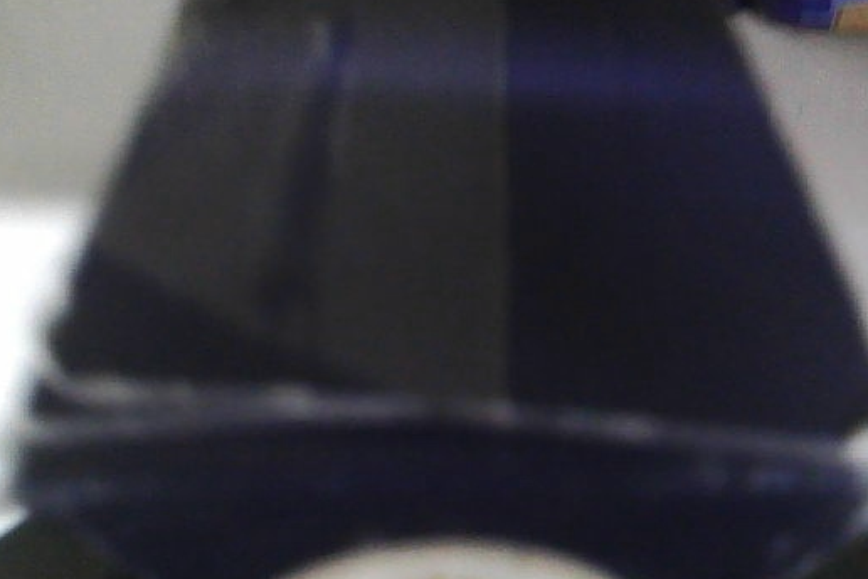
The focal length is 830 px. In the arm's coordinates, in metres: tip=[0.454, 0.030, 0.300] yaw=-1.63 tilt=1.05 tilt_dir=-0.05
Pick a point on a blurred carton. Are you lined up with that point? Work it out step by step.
Blurred carton: at (490, 236)
Where the gripper would land if lowered straight down: (437, 400)
Offset right in the image ≈ 0.003 m
Offset up in the image ≈ -0.013 m (as if seen from straight overhead; perspective puts the point's pixel above the landing spot)
Image right, in the arm's axes = (cos(yaw), sin(yaw)) = (cos(-1.63), sin(-1.63)) = (-0.059, -0.998)
Image up, in the arm's axes = (-sin(yaw), cos(yaw)) = (0.998, -0.059)
Move = offset right × image right + offset up × image up = 0.003 × (-0.059, -0.998) + (-0.013) × (0.998, -0.059) = (-0.013, -0.002) m
New position = tip + move = (0.454, 0.030) + (-0.013, -0.002) = (0.441, 0.028) m
Length of the move = √((-0.013)² + (-0.002)²) = 0.013 m
Lined up (within 0.02 m)? 0.013 < 0.02, so yes
